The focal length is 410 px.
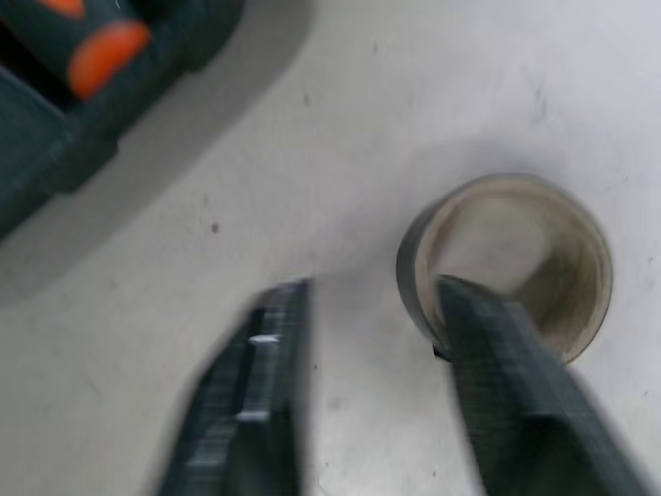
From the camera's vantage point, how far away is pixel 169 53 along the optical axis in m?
0.085

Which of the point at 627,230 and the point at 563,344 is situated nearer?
the point at 563,344

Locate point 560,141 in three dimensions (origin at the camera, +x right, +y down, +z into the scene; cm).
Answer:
(6.7, -3.1, 11.7)

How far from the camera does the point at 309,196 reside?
11.1 cm

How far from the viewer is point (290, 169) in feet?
0.363

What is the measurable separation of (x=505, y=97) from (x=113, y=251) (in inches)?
4.64

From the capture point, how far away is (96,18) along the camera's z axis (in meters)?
0.090

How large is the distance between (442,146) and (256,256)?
6.0 centimetres

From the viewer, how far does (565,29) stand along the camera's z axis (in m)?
0.118

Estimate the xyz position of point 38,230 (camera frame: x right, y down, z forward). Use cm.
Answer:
(-7.7, -0.5, 10.6)

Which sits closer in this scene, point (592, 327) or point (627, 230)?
point (592, 327)

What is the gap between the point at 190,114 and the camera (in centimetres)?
10.7

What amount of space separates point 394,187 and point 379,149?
11 mm

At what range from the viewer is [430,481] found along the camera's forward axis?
114 millimetres

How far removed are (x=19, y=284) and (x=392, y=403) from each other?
0.106m

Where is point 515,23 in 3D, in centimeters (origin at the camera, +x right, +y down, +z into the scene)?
(5.4, -6.6, 11.7)

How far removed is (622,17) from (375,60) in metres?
0.076

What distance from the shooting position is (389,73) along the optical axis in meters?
0.113

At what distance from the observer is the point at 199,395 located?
0.198 feet

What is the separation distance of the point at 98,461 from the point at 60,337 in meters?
0.035
